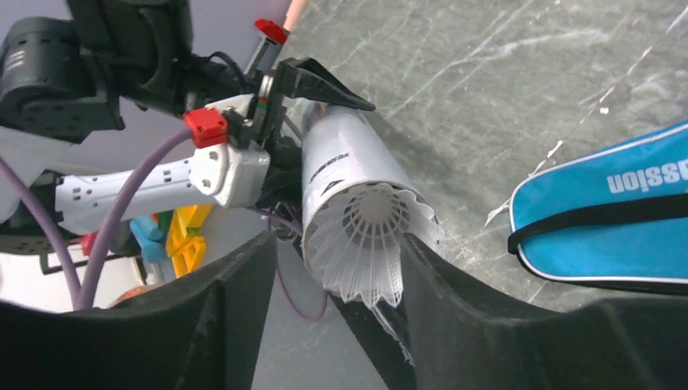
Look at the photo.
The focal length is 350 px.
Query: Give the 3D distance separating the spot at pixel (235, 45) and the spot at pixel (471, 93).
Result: 0.473 metres
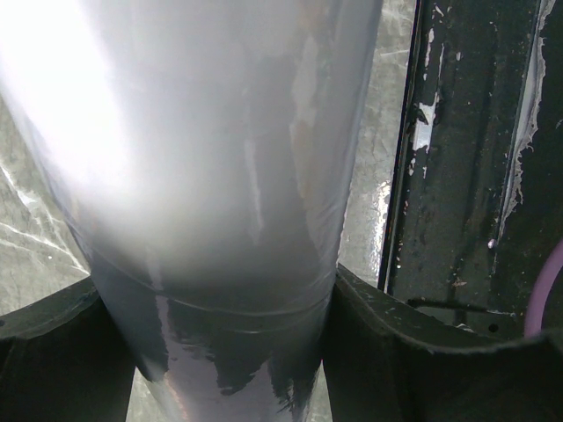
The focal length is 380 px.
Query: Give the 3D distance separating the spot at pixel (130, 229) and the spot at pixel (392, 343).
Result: 0.050 metres
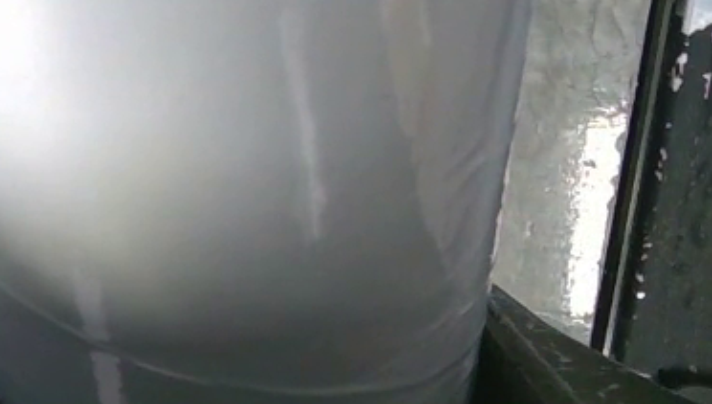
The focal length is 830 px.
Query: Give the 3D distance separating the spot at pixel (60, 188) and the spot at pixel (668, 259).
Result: 0.231 metres
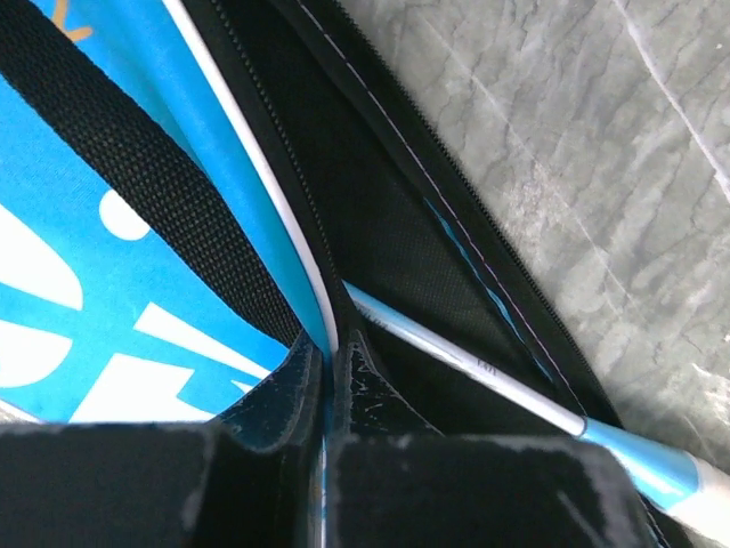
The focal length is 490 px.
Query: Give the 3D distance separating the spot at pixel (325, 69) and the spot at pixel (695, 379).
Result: 0.177 metres
